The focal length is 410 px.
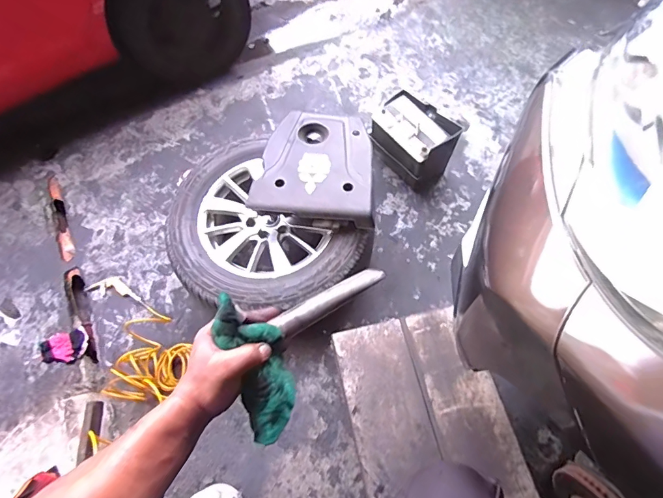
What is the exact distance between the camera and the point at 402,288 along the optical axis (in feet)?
5.044

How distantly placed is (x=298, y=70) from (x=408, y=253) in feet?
3.684

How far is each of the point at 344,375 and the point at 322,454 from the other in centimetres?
36.3

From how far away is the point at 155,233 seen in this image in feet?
5.548

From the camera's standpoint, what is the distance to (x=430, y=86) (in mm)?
1956

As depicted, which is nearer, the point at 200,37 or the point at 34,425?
the point at 34,425

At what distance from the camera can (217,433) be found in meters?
1.323

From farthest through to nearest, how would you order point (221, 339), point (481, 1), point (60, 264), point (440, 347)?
point (481, 1)
point (60, 264)
point (440, 347)
point (221, 339)

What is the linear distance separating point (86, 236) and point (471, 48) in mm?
1991

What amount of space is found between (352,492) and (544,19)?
91.50 inches

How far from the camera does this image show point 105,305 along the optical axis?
1.548 m

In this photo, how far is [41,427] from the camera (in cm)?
134.2

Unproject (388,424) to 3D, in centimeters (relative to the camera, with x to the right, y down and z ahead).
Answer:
(14.7, 45.3, 105.5)

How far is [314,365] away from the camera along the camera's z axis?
4.615 ft

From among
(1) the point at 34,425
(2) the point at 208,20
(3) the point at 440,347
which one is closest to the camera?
(3) the point at 440,347

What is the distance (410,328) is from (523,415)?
539 mm

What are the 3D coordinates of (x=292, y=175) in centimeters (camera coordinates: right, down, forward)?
(-13.1, -24.3, 135.6)

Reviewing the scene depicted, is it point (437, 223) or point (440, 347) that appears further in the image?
point (437, 223)

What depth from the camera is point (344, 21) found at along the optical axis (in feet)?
7.409

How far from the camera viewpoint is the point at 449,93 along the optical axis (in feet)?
6.332

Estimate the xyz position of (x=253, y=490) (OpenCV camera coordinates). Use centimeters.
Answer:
(-23.9, 73.6, 124.6)

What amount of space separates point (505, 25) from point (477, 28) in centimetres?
14.8

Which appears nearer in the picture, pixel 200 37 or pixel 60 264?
pixel 60 264
